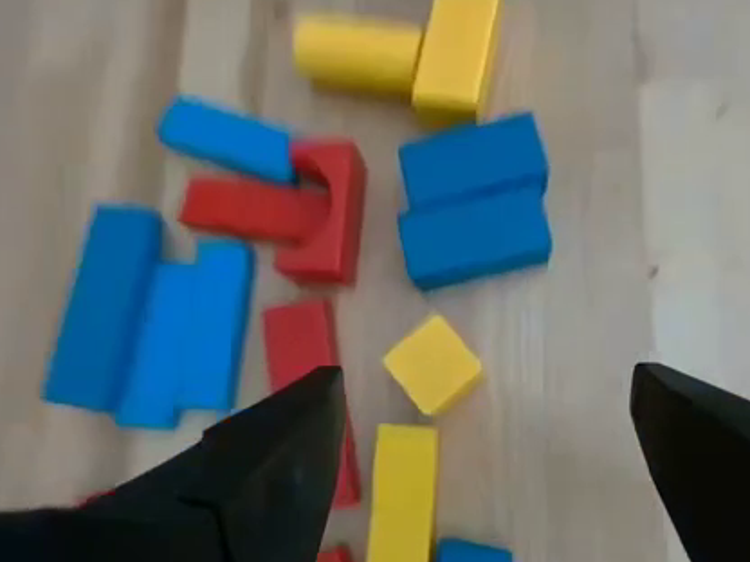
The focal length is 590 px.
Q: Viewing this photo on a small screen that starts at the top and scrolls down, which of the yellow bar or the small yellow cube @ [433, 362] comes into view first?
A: the small yellow cube
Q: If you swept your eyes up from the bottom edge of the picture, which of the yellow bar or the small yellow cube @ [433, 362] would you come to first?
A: the yellow bar
